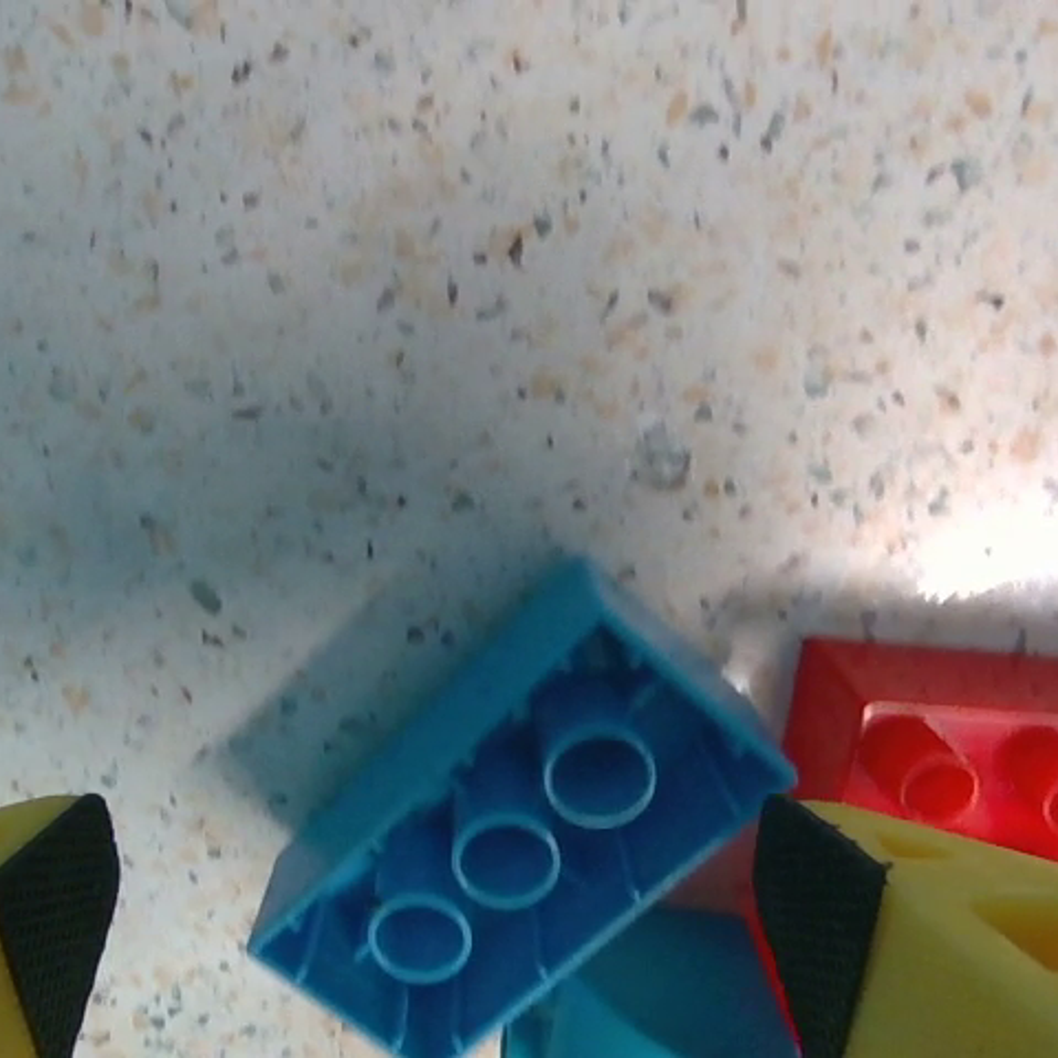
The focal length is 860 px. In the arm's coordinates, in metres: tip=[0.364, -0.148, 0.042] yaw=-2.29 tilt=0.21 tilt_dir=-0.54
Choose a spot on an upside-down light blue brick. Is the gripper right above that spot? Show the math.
Upside-down light blue brick: pixel (523, 827)
Where the gripper would land: (438, 788)
Offset right in the image ≈ 0.010 m
Offset up in the image ≈ -0.006 m
Image right, in the arm's axes = (cos(yaw), sin(yaw)) = (cos(-2.29), sin(-2.29)) = (-0.659, -0.752)
Image up, in the arm's axes = (-sin(yaw), cos(yaw)) = (0.752, -0.659)
Move = offset right × image right + offset up × image up = 0.010 × (-0.659, -0.752) + (-0.006) × (0.752, -0.659) = (-0.011, -0.004) m
Goal = tip + move = (0.364, -0.148) + (-0.011, -0.004) = (0.353, -0.152) m
Distance to move = √((-0.011)² + (-0.004)²) = 0.012 m
Lined up (within 0.02 m)? 0.012 < 0.02, so yes
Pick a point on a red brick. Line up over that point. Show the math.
Red brick: pixel (964, 750)
Where the gripper would land: (438, 788)
Offset right in the image ≈ 0.061 m
Offset up in the image ≈ 0.006 m
Image right, in the arm's axes = (cos(yaw), sin(yaw)) = (cos(-2.29), sin(-2.29)) = (-0.659, -0.752)
Image up, in the arm's axes = (-sin(yaw), cos(yaw)) = (0.752, -0.659)
Move = offset right × image right + offset up × image up = 0.061 × (-0.659, -0.752) + 0.006 × (0.752, -0.659) = (-0.036, -0.050) m
Goal = tip + move = (0.364, -0.148) + (-0.036, -0.050) = (0.328, -0.198) m
Distance to move = √((-0.036)² + (-0.050)²) = 0.062 m
Lined up already (within 0.02 m)? 0.062 ≥ 0.02, so no
